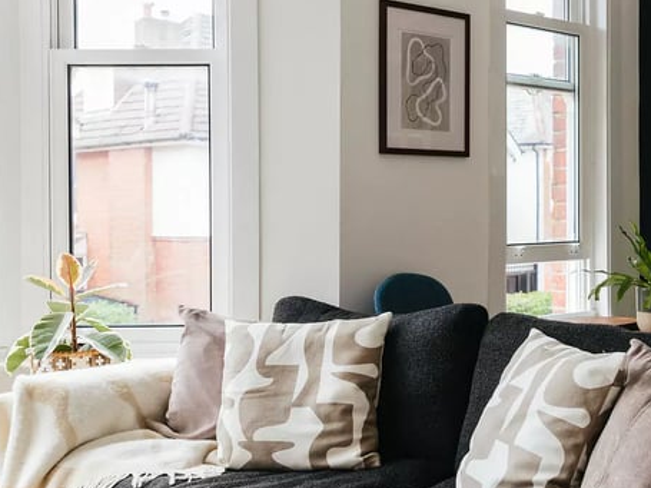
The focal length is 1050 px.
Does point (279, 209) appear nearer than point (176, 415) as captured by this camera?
No

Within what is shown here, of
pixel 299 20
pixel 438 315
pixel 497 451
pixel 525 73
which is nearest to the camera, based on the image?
pixel 497 451

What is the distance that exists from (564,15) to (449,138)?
117 cm

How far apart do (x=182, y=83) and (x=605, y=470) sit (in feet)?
8.67

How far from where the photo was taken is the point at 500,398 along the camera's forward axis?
2603mm

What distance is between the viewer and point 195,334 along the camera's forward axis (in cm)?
351

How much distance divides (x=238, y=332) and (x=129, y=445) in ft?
1.50

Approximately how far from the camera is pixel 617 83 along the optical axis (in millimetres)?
5218

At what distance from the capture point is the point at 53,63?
4282mm

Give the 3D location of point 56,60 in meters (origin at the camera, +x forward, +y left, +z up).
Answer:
(4.28, 1.02, 0.70)

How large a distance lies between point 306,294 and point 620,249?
196cm

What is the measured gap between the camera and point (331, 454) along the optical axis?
300cm

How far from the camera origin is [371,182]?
4.19 meters

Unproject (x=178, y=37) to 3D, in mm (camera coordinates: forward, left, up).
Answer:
(4309, 568, 811)

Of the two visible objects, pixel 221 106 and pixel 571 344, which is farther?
pixel 221 106

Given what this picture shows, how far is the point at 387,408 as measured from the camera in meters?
3.13

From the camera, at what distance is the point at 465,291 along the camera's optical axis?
178 inches

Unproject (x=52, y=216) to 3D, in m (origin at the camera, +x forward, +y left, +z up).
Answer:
(4.27, 1.04, 0.10)

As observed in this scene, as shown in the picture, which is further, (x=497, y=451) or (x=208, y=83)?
(x=208, y=83)

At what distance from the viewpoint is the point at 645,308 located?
138 inches

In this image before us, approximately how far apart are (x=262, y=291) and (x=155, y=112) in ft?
2.73

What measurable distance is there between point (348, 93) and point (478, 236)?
904 millimetres

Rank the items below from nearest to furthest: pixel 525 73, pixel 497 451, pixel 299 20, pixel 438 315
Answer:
1. pixel 497 451
2. pixel 438 315
3. pixel 299 20
4. pixel 525 73
